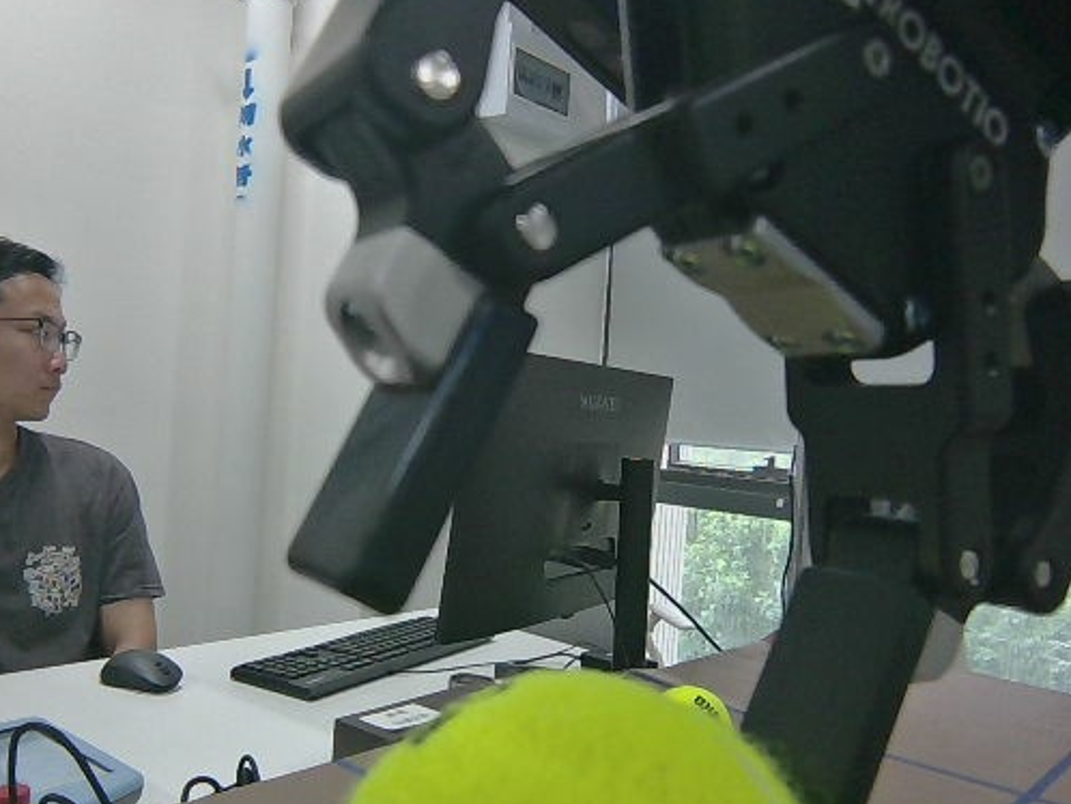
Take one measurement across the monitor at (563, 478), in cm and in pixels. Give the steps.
Physical size ≈ 31.4 cm
Edges: (544, 619), (580, 362)
Apparent size = √((580 − 544)² + (619 − 362)²) = 260 px
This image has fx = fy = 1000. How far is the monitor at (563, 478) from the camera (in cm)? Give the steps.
Depth = focal length × physical size / apparent size = 1000 × 31.4 / 260 = 120.8 cm
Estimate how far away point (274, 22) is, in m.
2.507
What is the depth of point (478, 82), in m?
0.115
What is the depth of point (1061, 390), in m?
0.171
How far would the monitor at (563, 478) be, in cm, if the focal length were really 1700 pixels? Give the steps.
Depth = focal length × physical size / apparent size = 1700 × 31.4 / 260 = 205.3 cm
